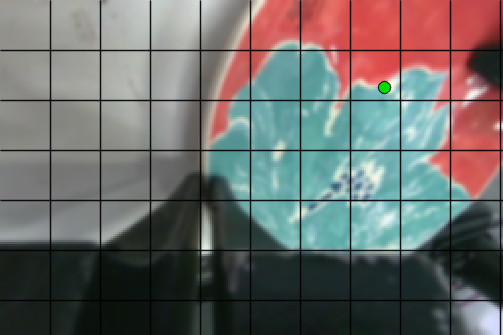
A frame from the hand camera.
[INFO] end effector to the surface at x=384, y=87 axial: 55 mm
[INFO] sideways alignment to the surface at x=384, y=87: 88 mm to the right
